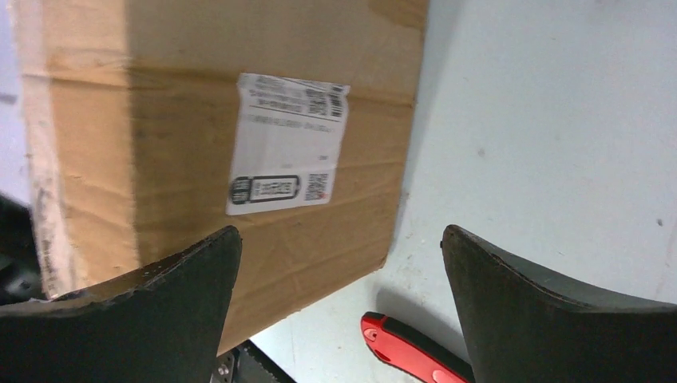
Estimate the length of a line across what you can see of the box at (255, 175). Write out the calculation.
True size ~ 22.2 cm
Edge pixels: (31, 175), (401, 175)
Size in pixels = 401 - 31 = 370 px
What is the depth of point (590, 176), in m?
0.21
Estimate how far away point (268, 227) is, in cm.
17.5
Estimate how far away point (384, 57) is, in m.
0.22
